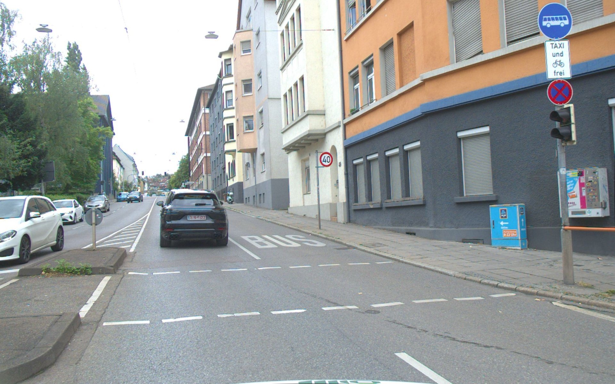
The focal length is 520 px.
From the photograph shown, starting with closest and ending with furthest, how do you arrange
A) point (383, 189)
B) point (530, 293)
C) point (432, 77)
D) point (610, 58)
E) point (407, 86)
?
point (530, 293), point (610, 58), point (432, 77), point (407, 86), point (383, 189)

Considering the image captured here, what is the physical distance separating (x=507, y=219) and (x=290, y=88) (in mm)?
17347

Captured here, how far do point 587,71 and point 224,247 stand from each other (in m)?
10.4

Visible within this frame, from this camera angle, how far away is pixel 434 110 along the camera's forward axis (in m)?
15.1

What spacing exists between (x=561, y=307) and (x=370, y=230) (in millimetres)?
11411

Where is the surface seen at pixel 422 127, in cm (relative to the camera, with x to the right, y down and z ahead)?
(339, -180, 1593)

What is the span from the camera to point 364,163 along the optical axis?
20.9 meters

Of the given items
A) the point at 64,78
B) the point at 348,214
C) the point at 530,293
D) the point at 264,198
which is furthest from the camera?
the point at 64,78

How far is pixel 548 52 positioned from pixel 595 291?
12.3ft

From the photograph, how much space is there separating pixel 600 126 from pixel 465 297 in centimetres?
606

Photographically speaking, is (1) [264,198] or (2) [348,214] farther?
(1) [264,198]

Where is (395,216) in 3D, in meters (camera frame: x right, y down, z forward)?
(2.89, 0.92, 18.14)

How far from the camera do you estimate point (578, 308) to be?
718 cm

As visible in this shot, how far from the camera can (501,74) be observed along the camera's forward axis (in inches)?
528

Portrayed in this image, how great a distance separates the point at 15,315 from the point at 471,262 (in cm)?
861

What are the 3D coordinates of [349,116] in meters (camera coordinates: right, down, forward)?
(1.59, -2.96, 22.05)

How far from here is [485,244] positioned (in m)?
13.7

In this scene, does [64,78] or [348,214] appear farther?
[64,78]

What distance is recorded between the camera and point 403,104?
17.2 m

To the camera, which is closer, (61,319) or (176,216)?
(61,319)

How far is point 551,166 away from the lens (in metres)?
12.4

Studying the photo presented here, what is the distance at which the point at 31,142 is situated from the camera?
117 ft

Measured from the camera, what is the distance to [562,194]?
38.7 feet
